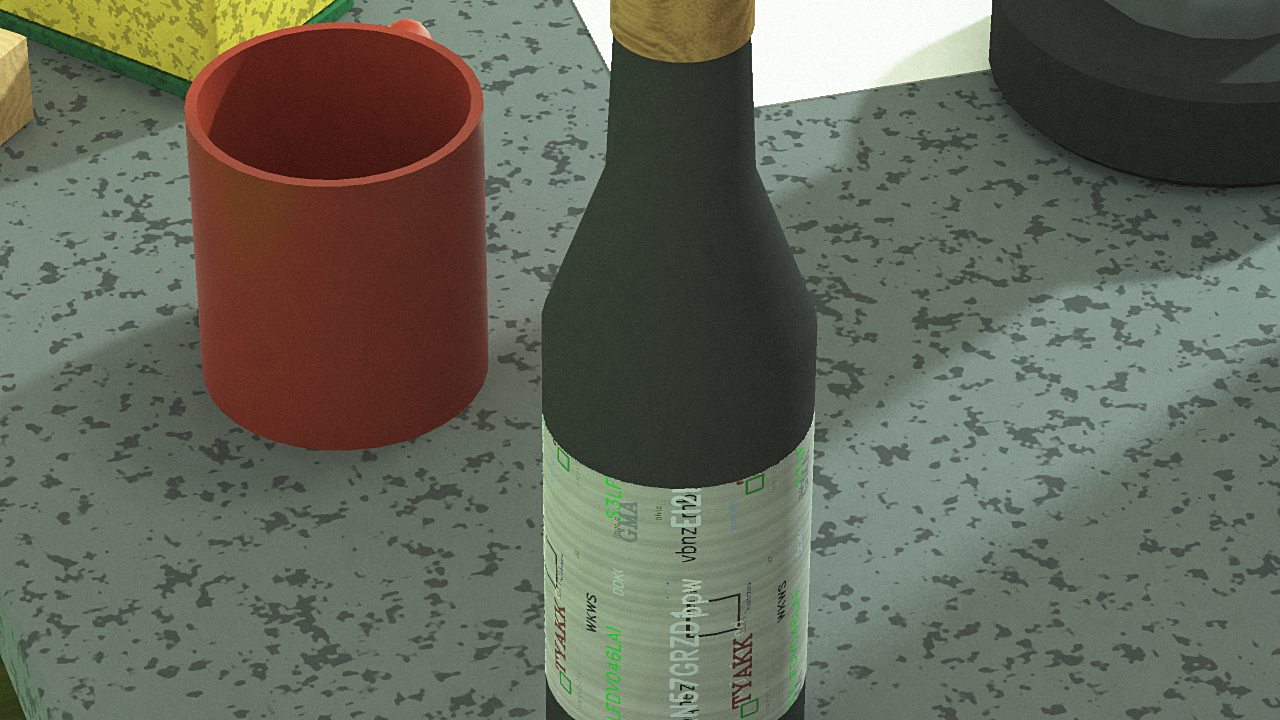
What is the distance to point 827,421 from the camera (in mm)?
1163

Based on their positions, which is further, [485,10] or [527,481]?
[485,10]

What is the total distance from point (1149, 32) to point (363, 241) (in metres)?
0.259

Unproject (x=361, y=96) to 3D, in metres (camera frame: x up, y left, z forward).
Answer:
(0.070, 0.073, 1.173)

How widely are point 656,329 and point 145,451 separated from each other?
0.833 ft

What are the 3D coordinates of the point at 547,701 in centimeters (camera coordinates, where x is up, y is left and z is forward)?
(-7.9, 2.1, 102.3)

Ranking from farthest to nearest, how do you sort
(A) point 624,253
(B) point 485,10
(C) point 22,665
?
(B) point 485,10 > (C) point 22,665 > (A) point 624,253

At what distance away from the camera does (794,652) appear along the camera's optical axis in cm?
100.3

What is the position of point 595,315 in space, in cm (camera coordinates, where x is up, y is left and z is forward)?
(0.9, 0.9, 94.3)

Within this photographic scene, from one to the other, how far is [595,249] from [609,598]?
8.4 centimetres

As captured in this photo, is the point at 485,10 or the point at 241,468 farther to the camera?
the point at 485,10

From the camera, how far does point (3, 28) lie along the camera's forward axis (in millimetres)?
1312

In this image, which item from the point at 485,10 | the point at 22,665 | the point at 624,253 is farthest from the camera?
the point at 485,10

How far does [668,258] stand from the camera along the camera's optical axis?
93.2cm

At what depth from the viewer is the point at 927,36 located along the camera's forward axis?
131.2cm

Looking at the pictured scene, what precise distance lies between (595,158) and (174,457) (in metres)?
0.175

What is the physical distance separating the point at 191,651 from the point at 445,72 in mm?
170

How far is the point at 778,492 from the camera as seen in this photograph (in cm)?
96.7

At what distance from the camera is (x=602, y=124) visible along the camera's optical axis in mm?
1275

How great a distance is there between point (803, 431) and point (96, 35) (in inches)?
15.45

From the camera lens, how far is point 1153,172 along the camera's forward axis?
124.5cm

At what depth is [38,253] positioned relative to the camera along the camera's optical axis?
1223 mm

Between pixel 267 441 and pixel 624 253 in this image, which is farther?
pixel 267 441
